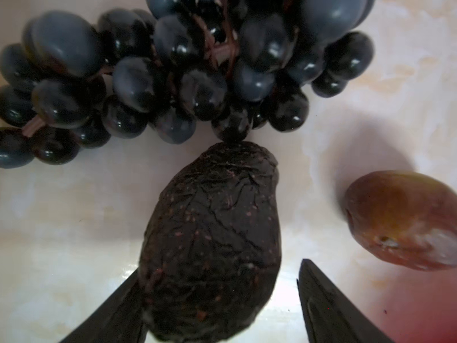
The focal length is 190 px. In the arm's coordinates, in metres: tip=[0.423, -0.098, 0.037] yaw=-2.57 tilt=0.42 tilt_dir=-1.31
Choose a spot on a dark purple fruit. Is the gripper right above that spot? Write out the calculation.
Dark purple fruit: pixel (55, 149)
Where the gripper would land: (219, 249)
Offset right in the picture ~ -0.077 m
Offset up in the picture ~ 0.057 m
Picture right, in the arm's axes = (cos(yaw), sin(yaw)) = (cos(-2.57), sin(-2.57)) = (-0.841, -0.541)
Picture up, in the arm's axes = (-sin(yaw), cos(yaw)) = (0.541, -0.841)
Move = offset right * picture right + offset up * picture up = -0.077 * (-0.841, -0.541) + 0.057 * (0.541, -0.841) = (0.096, -0.006) m
Target = tip + move = (0.423, -0.098) + (0.096, -0.006) = (0.519, -0.104) m
Distance to move = sqrt(0.096**2 + (-0.006)**2) = 0.096 m
Lined up (within 0.02 m)? 0.096 >= 0.02, so no
